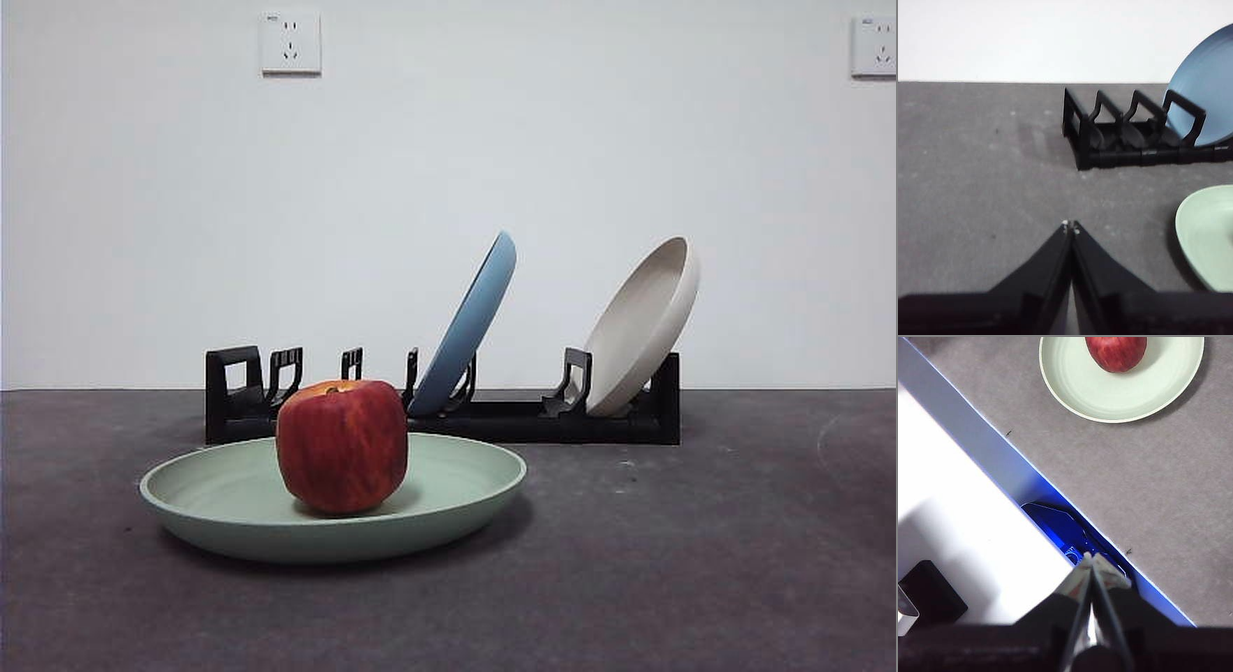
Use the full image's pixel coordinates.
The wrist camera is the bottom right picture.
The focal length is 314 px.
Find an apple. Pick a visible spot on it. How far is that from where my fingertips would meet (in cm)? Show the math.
Where the fingertips would meet: pixel (1092, 564), depth: about 13.4 cm
Apple: pixel (1115, 350), depth: about 35.0 cm
Forward = object depth - fingertip depth = 35.0 - 13.4 = 21.6 cm
Right of the fingertips: about 2.6 cm
Down from the fingertips: about -19.5 cm
Straight-line distance = sqrt(forward^2 + right^2 + down^2) = sqrt(21.6^2 + 2.6^2 + (-19.5)^2) = 29.2 cm
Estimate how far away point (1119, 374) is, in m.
0.41
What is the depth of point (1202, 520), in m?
0.36
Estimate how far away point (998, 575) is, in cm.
38.9
